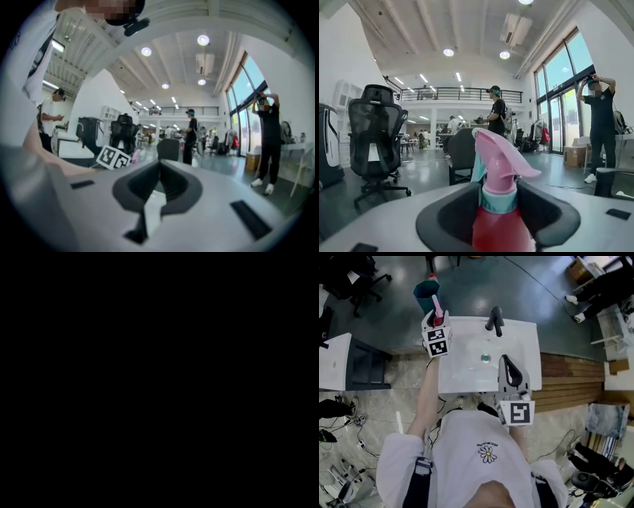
From the lens, pixel 564,183 is about 1.18m away.
Between pixel 584,184 and pixel 466,39, the more distant from the lens is pixel 466,39.
From the lens, pixel 406,102 is about 5.93m away.
The estimated depth of pixel 405,150 from the camera is 5.31m.
The distance between the camera and pixel 441,58 comes out to 6.01m.
The estimated depth of pixel 525,126 from the camera is 5.72m.
